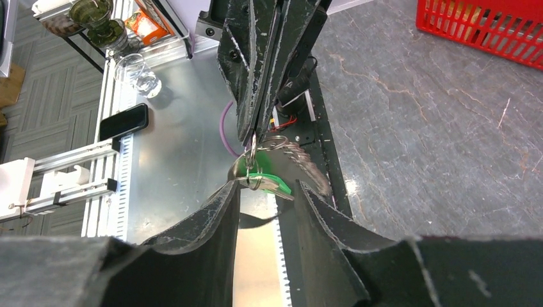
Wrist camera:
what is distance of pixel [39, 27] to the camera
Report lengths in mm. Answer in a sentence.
Pixel [39, 27] is at a depth of 2635 mm.
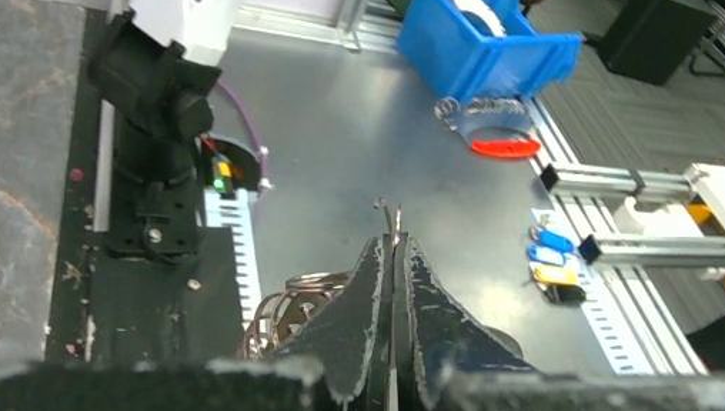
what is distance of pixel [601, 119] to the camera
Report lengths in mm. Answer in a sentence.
Pixel [601, 119] is at a depth of 2652 mm.
